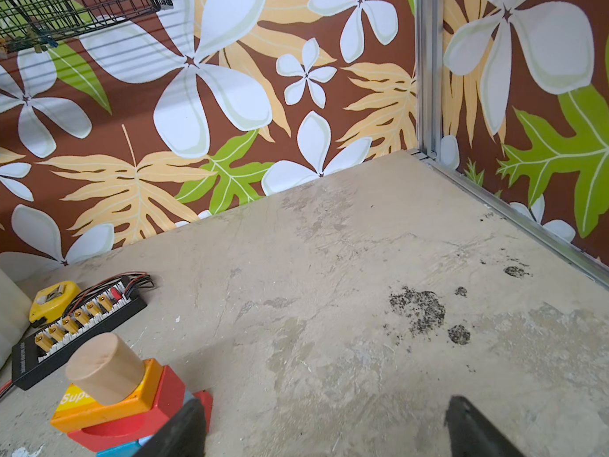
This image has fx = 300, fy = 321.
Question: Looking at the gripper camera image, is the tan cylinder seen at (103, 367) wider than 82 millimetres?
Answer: no

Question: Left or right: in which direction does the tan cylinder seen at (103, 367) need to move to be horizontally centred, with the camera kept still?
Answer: right

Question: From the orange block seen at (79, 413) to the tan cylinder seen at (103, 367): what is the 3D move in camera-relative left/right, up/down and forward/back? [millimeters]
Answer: right: 26 millimetres, then up: 33 millimetres, then back: 16 millimetres

